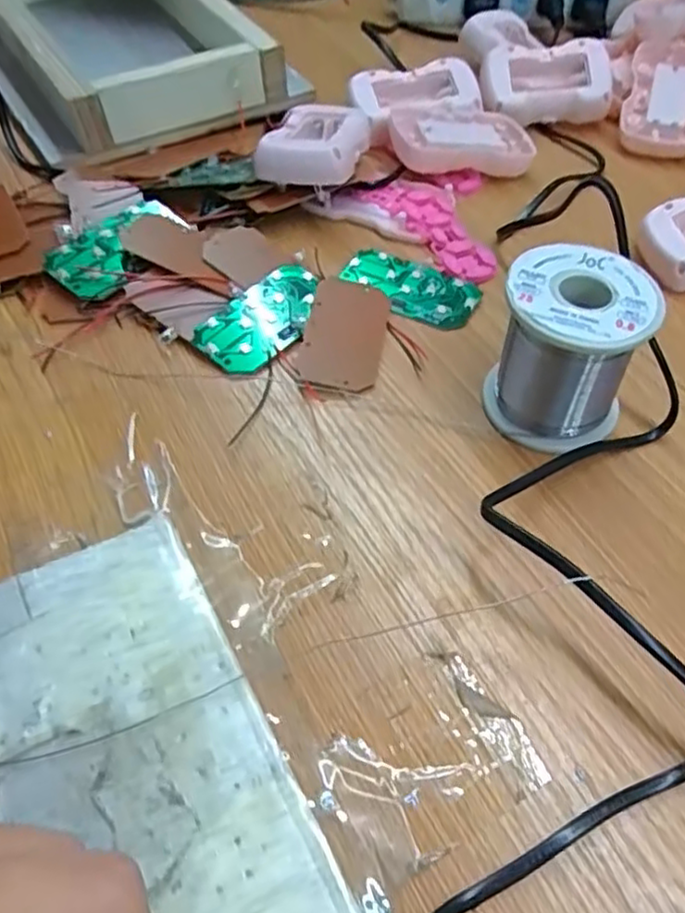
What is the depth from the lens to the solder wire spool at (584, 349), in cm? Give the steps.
Opposite edges: (595, 246), (550, 452)
True span across the line of sight ≈ 9.2 cm
Apparent span = √((595 − 550)² + (452 − 246)²) = 211 px
Focal length ≈ 680 px
Distance from the camera = focal length × true span ÷ apparent span = 680 × 9.2 ÷ 211 = 29.6 cm
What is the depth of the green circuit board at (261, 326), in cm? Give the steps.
Opposite edges: (211, 361), (317, 278)
True span across the line of sight ≈ 6.7 cm
Apparent span = √((317 − 211)² + (361 − 278)²) = 135 px
Distance from the camera = focal length × true span ÷ apparent span = 680 × 6.7 ÷ 135 = 33.7 cm
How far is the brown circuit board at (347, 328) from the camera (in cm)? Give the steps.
Opposite edges: (361, 284), (330, 390)
True span across the line of sight ≈ 5.4 cm
Apparent span = √((361 − 330)² + (390 − 284)²) = 110 px
Distance from the camera = focal length × true span ÷ apparent span = 680 × 5.4 ÷ 110 = 33.4 cm
